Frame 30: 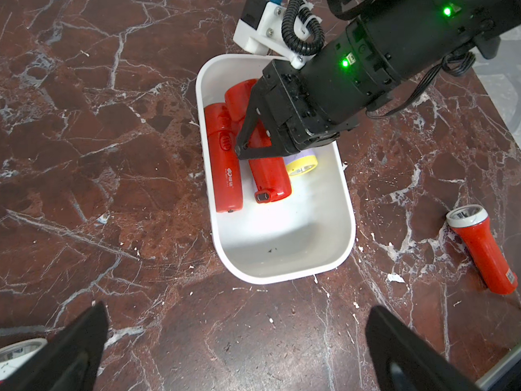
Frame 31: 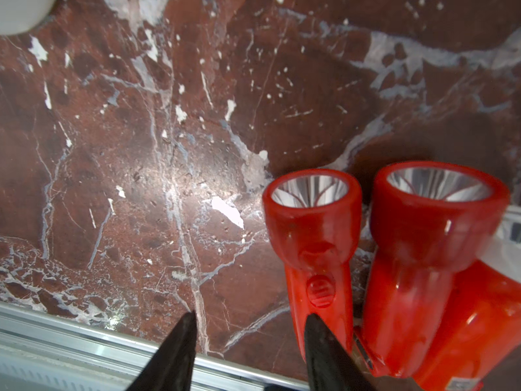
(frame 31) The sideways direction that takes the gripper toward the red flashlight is right.
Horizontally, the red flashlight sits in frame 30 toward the right.
